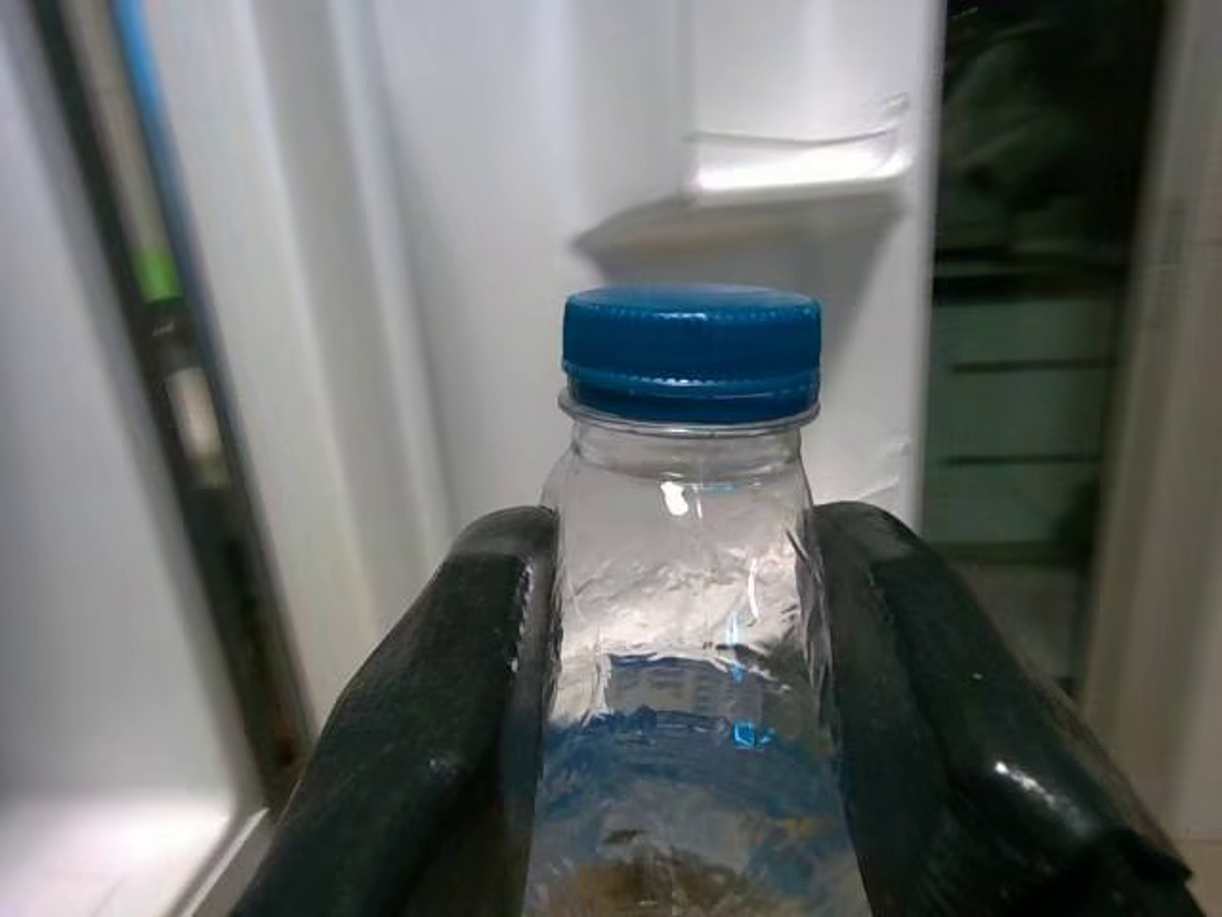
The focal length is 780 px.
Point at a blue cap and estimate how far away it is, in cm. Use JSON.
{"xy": [688, 344], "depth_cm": 7.4}
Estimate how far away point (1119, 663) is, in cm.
94.3
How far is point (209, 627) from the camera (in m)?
0.318
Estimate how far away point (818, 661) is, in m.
0.084
